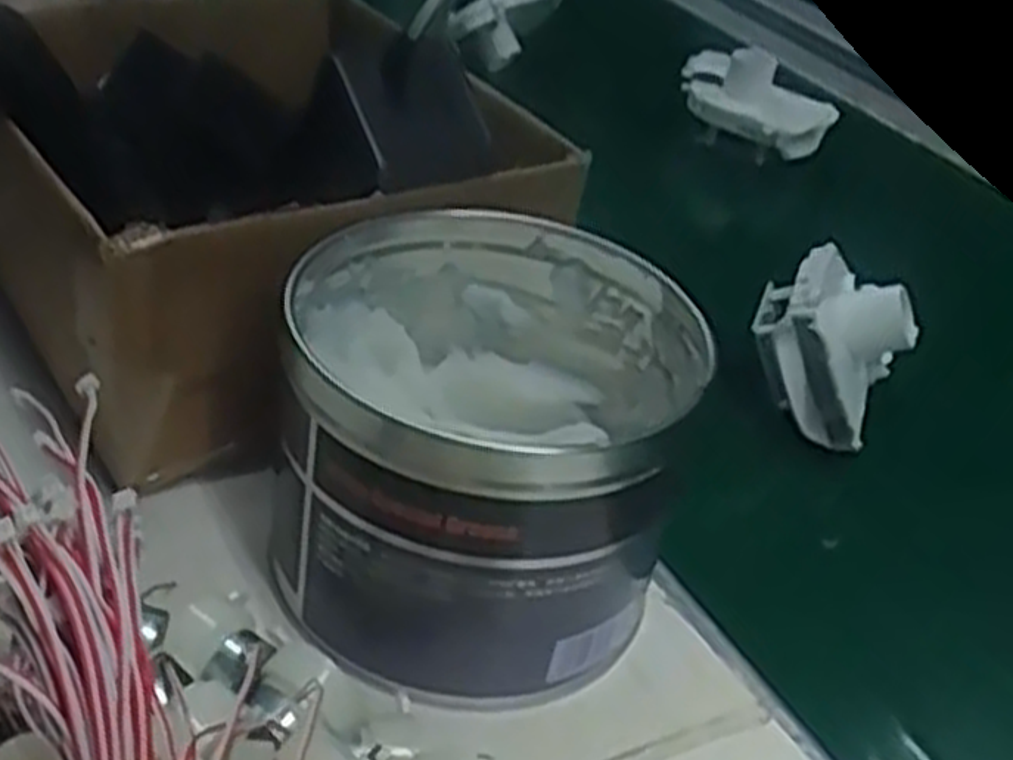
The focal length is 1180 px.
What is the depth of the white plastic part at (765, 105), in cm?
74.3
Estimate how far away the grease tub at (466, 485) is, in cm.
38.5
